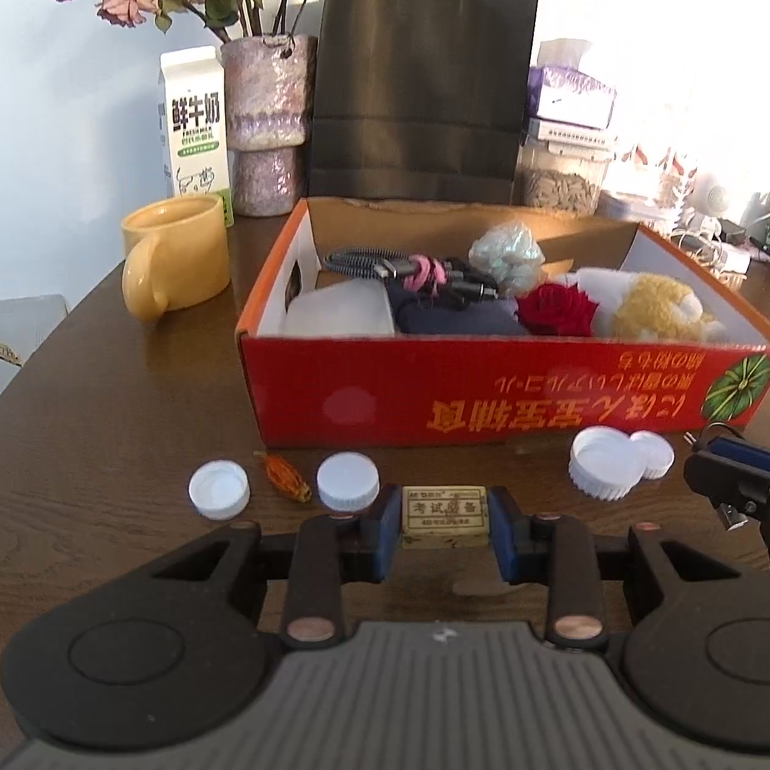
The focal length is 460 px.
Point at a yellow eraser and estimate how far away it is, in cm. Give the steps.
Position in the image: (440, 517)
Edges: (445, 485), (445, 547)
Size in the image = 547 - 485 = 62 px
Real size ≈ 1.9 cm
Depth = focal length · real size / size in the image = 460 · 1.9 / 62 = 14.1 cm
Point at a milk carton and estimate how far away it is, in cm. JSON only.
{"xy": [193, 80], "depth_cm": 36.4}
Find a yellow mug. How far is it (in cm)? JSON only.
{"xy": [176, 245], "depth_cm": 30.0}
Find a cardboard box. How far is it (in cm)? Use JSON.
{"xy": [403, 388], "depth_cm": 21.0}
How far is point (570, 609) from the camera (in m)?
0.06
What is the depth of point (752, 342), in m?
0.27
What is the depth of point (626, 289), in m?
0.28
